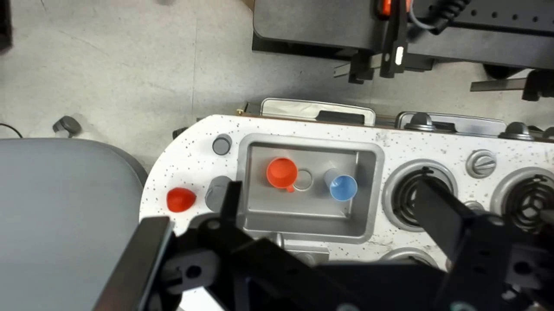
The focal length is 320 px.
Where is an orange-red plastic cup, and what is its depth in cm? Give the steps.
Location: (281, 172)
Opposite edges: (266, 169), (297, 176)
Size in the image = √((297 - 266)² + (176 - 169)²) = 32 px
Real size ≈ 5.8 cm
Depth = focal length · real size / size in the image = 320 · 5.8 / 32 = 58.0 cm
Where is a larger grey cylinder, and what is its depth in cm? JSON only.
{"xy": [215, 195], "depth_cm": 49.0}
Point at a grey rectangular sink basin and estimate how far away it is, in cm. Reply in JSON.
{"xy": [303, 223], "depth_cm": 59.4}
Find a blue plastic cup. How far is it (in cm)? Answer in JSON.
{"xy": [343, 188], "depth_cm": 55.3}
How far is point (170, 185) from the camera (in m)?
0.545
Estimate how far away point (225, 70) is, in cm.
104.3
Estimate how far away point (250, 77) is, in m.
1.047
